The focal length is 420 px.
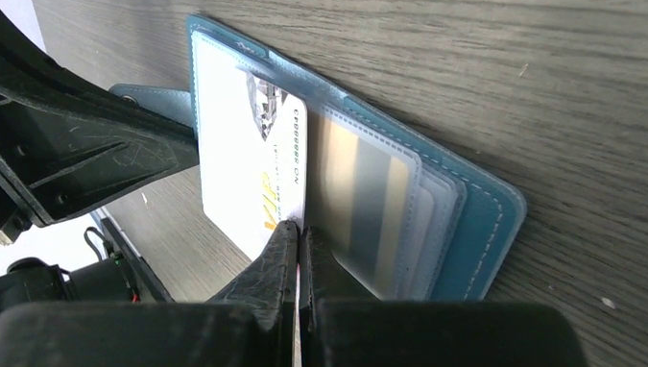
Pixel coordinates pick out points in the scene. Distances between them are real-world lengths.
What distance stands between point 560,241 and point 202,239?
226 millimetres

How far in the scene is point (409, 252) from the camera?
118mm

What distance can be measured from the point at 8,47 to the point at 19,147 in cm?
4.5

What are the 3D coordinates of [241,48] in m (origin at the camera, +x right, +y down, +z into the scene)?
(-0.032, -0.052, 0.161)

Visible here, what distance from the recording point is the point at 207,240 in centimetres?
26.4

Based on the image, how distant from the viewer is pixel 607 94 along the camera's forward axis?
0.077 meters

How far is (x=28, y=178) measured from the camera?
18.5cm

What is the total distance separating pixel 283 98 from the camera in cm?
13.6

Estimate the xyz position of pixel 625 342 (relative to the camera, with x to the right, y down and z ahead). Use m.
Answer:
(0.062, 0.033, 0.087)

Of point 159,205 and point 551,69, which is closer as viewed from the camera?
point 551,69

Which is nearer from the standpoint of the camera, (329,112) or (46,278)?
(329,112)

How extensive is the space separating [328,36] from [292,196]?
0.179 ft

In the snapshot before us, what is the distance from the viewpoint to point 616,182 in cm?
8.0

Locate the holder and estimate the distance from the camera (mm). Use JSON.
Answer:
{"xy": [486, 230], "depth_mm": 101}

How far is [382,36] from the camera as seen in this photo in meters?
0.111

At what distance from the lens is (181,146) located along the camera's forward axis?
20.2cm

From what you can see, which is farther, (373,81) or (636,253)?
(373,81)

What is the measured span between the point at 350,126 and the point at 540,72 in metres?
0.052
